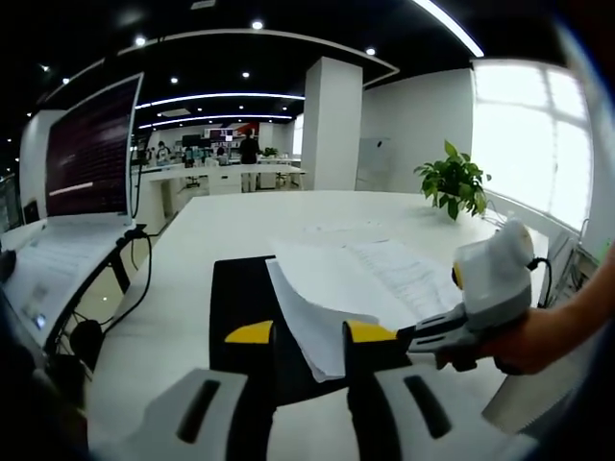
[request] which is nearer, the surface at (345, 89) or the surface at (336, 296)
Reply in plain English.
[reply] The nearer one is the surface at (336, 296).
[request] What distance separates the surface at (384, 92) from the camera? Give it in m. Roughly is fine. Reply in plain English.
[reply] The surface at (384, 92) sits about 3.0 m away.
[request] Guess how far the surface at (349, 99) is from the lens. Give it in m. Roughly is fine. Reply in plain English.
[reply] I'd say 2.6 m.
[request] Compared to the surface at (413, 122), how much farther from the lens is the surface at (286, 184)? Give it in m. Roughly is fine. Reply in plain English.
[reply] 2.3 m behind.
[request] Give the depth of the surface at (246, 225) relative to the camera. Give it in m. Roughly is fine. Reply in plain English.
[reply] The surface at (246, 225) sits about 0.6 m away.
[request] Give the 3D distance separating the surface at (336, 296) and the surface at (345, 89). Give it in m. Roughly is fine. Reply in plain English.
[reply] It's about 3.2 m.
